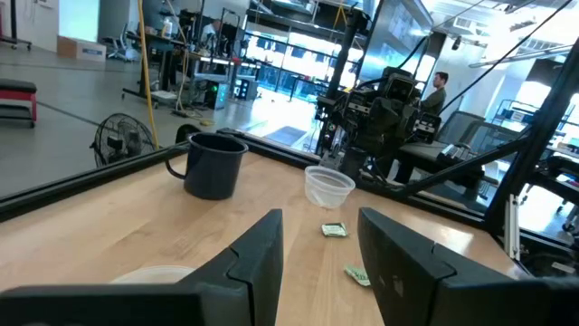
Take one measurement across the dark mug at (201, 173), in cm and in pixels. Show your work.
True size ~ 11.9 cm
Edges: (194, 195), (216, 134)
Size in the image = sqrt((216 - 194)**2 + (195 - 134)**2) = 65 px
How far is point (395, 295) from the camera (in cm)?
7.7
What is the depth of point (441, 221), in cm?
67.7
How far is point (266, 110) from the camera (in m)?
5.00
